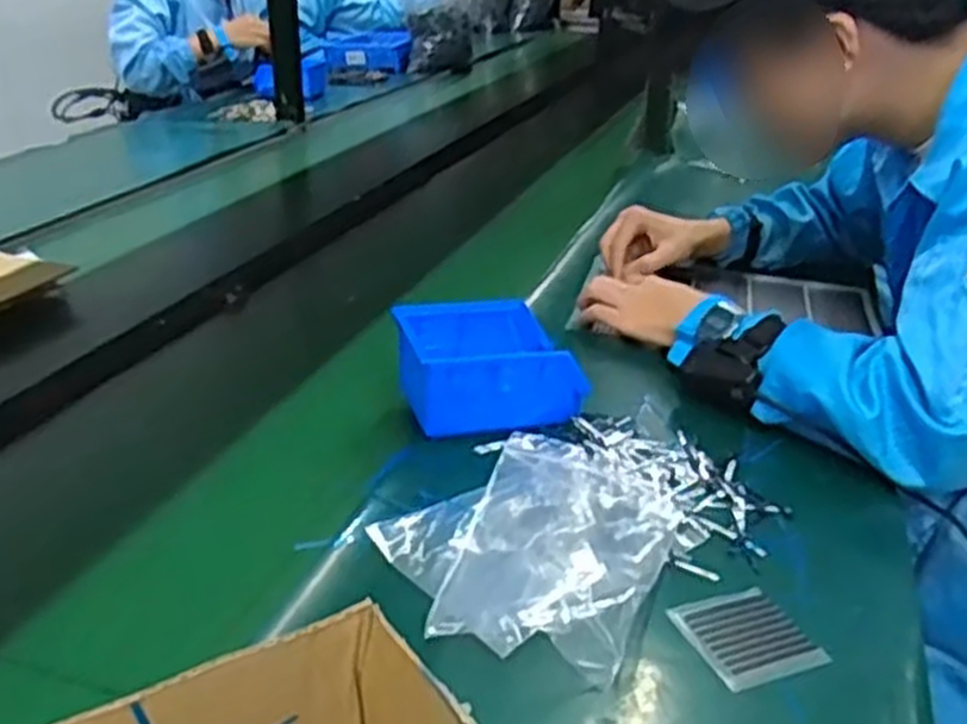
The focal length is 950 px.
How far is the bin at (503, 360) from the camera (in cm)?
77.9
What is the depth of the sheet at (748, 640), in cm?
56.2
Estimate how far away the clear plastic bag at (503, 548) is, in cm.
61.5
